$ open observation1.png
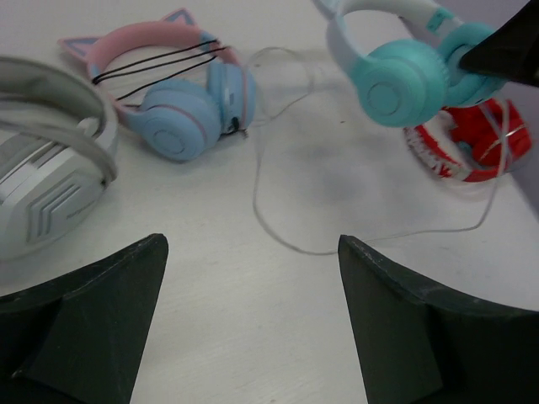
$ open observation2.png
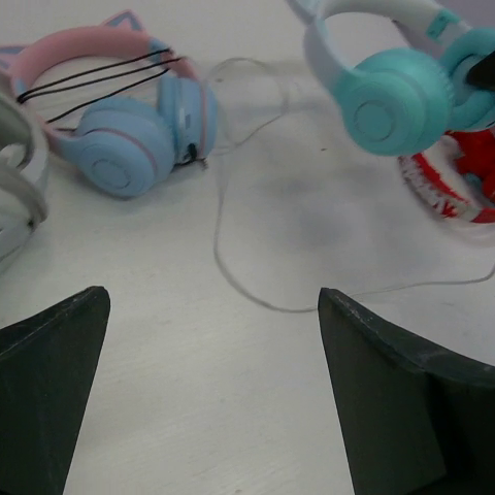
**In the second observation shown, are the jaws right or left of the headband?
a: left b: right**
a

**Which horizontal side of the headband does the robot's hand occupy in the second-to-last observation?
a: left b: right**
a

